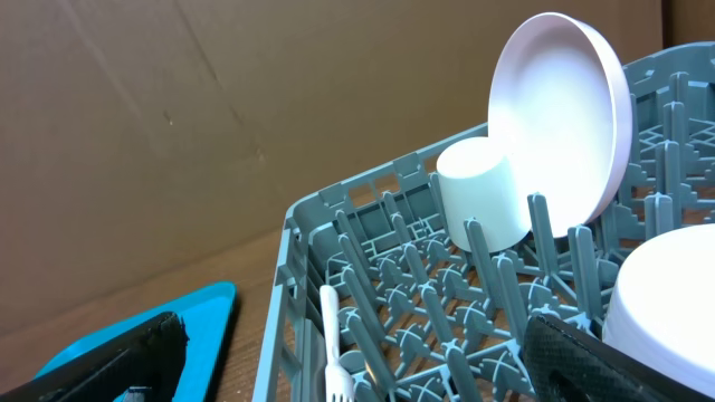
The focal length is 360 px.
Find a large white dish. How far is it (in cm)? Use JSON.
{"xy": [560, 96], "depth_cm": 30.1}
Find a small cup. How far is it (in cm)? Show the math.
Position in the image: (483, 197)
Edge pixels: (473, 137), (493, 250)
Size in pixels = sqrt((493 - 473)^2 + (250 - 137)^2) = 115 px
Actual size ≈ 10.1 cm
Depth = focal length * actual size / size in pixels = 360 * 10.1 / 115 = 31.6 cm
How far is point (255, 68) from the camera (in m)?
0.53
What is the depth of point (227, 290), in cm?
50.3
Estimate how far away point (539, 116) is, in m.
0.33
